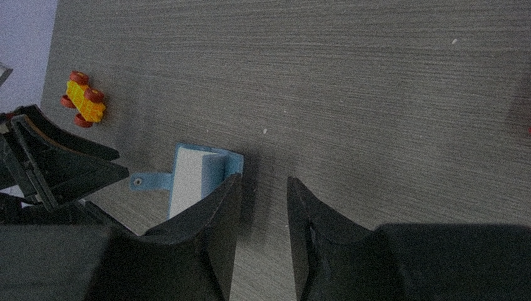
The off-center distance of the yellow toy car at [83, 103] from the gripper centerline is 298 millimeters to the left.
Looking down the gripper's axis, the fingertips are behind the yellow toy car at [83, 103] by 256 millimeters.
